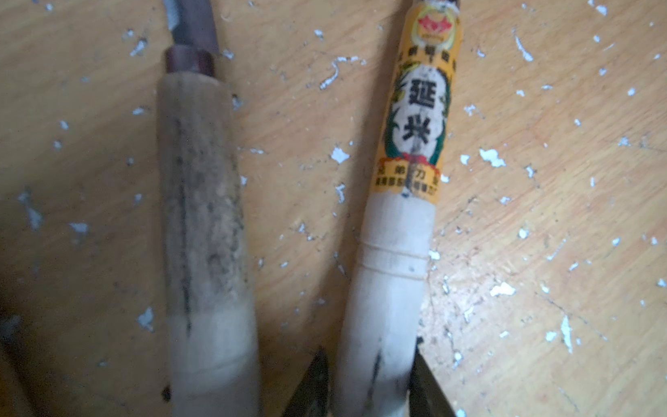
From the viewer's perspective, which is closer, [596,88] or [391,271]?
[391,271]

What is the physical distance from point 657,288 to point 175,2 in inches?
8.29

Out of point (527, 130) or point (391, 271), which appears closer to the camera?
point (391, 271)

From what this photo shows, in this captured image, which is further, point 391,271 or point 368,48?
point 368,48

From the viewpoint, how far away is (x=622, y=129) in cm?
10.5

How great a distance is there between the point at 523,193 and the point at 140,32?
0.496ft

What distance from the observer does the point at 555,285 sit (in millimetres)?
101

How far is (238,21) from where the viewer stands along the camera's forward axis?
10.3cm

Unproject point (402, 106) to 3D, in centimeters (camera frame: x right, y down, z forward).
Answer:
(2.3, -3.1, 8.7)

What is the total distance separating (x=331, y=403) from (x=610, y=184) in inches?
5.44

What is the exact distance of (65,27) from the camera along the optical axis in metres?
0.10

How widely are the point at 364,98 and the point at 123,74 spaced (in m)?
0.08

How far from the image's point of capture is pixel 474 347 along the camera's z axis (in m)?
0.10

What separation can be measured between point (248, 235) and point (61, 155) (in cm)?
6.4

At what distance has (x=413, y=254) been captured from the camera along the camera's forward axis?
0.08 metres

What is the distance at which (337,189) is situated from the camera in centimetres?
10.1

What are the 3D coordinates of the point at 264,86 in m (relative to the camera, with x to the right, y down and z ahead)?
(-0.024, -0.041, 0.102)

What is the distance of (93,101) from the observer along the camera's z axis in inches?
3.96

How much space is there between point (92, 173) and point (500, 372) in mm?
160

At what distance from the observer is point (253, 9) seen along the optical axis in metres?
0.10

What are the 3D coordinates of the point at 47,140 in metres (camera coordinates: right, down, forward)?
(-0.092, -0.021, 0.100)
